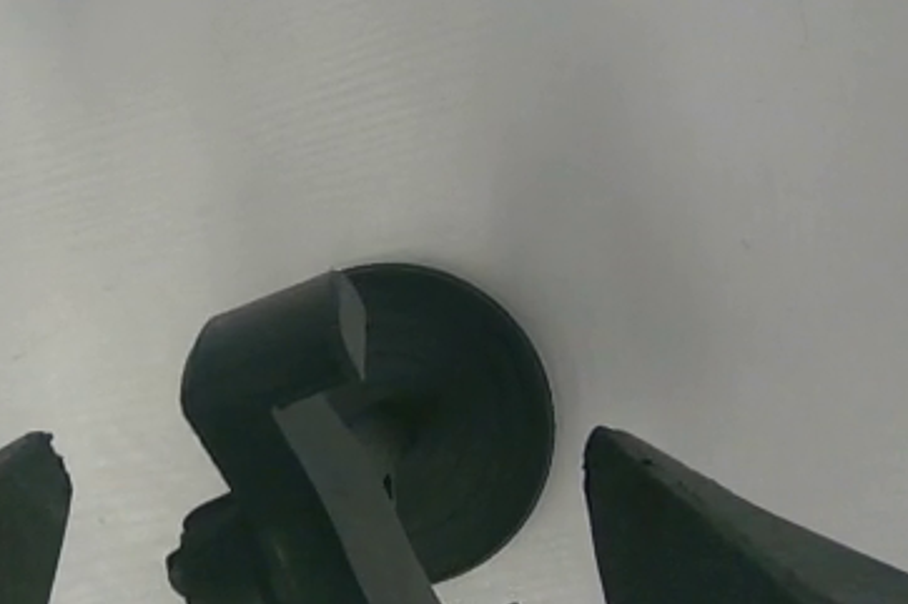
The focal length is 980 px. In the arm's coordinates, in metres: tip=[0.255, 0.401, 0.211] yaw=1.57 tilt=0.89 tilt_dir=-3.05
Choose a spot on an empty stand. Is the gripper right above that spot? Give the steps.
Empty stand: pixel (395, 404)
Spot straight below the gripper: (325, 457)
Error right in the picture ≈ 0.001 m
Error up in the picture ≈ -0.003 m
Picture right, in the arm's axes = (cos(yaw), sin(yaw)) = (cos(1.57), sin(1.57)) = (0.001, 1.000)
Picture up, in the arm's axes = (-sin(yaw), cos(yaw)) = (-1.000, 0.001)
Move = error right × picture right + error up × picture up = 0.001 × (0.001, 1.000) + (-0.003) × (-1.000, 0.001) = (0.003, 0.001) m
New position = tip + move = (0.255, 0.401) + (0.003, 0.001) = (0.258, 0.402) m
Distance to move = √(0.003² + 0.001²) = 0.003 m
Lined up (within 0.02 m)? 0.003 < 0.02, so yes
